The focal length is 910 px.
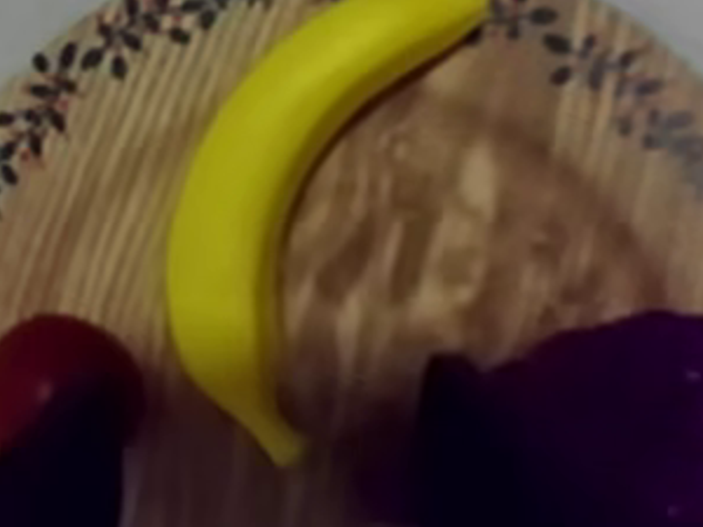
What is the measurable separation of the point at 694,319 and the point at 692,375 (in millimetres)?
17

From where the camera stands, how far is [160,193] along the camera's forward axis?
30.7 cm

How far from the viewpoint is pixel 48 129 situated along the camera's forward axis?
1.011ft

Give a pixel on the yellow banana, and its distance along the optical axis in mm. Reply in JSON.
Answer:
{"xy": [275, 202], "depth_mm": 282}

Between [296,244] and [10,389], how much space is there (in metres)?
0.106

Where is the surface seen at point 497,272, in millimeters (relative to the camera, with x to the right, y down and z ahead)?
(48, 3, 294)

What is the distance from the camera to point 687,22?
300 mm

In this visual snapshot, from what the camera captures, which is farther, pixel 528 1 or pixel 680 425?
pixel 528 1

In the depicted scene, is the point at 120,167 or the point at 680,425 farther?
the point at 120,167

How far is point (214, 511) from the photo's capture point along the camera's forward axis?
0.297 m

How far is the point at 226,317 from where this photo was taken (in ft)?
0.905

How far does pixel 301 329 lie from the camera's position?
301mm

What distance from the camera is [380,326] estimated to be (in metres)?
0.300

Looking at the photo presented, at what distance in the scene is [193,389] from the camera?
0.301m

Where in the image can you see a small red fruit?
[57,378]

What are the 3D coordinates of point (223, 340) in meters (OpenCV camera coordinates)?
(-0.039, 0.024, 0.276)

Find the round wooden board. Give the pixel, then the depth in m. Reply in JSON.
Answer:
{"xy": [512, 218], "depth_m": 0.296}

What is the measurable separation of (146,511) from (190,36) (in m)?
0.167

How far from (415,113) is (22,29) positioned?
156 mm

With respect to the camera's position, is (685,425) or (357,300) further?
(357,300)
